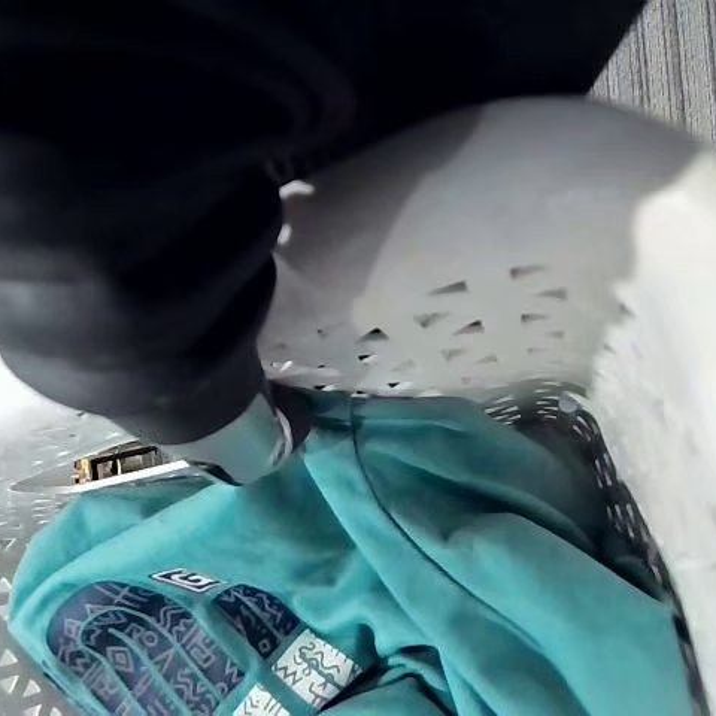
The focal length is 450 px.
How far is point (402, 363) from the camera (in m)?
0.116
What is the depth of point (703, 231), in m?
0.060
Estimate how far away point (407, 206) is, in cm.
6.4
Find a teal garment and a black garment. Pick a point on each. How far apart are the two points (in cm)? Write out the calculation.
Teal garment: at (415, 570), depth ≈ 13.2 cm
Black garment: at (97, 148), depth ≈ 3.6 cm
Offset across the image ≈ 8.3 cm
Depth offset = 13.2 - 3.6 = 9.6 cm
Straight-line distance = √(offset across the image² + depth offset²) = √(8.3² + 9.6²) = 12.7 cm
